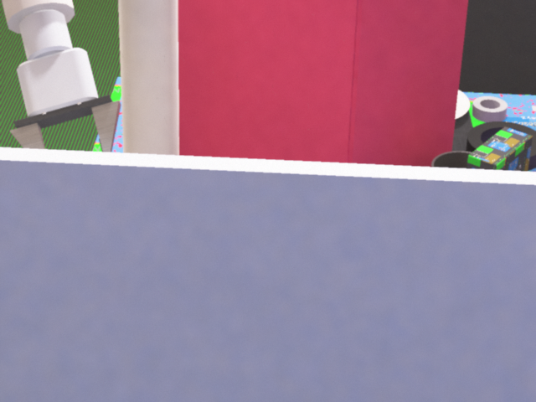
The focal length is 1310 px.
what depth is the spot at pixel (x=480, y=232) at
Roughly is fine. 109 cm.
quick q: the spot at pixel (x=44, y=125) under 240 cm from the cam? Yes.
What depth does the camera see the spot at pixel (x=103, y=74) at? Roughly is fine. 419 cm.
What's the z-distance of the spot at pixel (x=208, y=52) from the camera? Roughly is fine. 172 cm.
